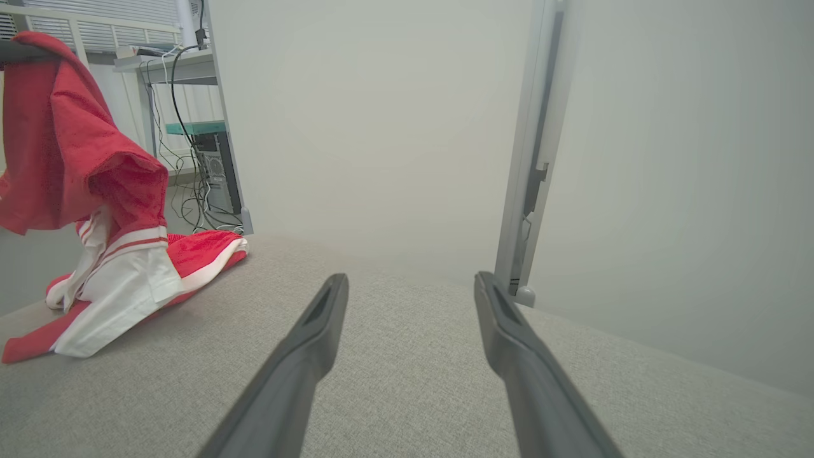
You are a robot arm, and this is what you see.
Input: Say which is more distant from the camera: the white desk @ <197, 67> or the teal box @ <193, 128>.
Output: the teal box
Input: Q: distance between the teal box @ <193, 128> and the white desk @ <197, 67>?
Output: about 47.1 cm
